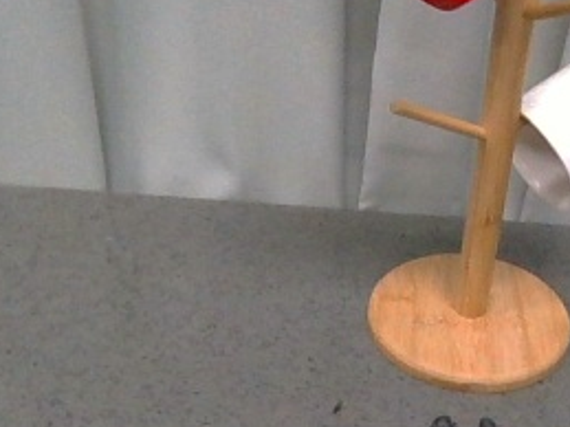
Need depth of pixel 397,408 from the camera. Tell me briefly. Pixel 397,408 appears at a camera distance of 490 millimetres.
Say the depth of pixel 362,78. Answer in a sentence. From the viewpoint of this photo, pixel 362,78 is 637 millimetres away.
What's the z-distance of pixel 234,3 from the camera? Tell me briefly. The depth at pixel 234,3 is 614 millimetres.
Estimate how far from the lens pixel 194,274 is. Tell me briefly. The photo places pixel 194,274 at a depth of 607 millimetres.
Need depth of pixel 168,315 from the camera. Tell me briefly. Pixel 168,315 appears at a camera distance of 565 millimetres.
At what distance from the camera does pixel 485,219 appear? Tell me briefly. Pixel 485,219 is at a depth of 506 millimetres.
Quick check: how far is pixel 362,78 from pixel 485,219? Answer in a sentence. A straight line from pixel 362,78 to pixel 485,219 would be 175 millimetres long.
What is the depth value of pixel 483,366? Tell me briefly. The distance from the camera to pixel 483,366 is 505 millimetres.
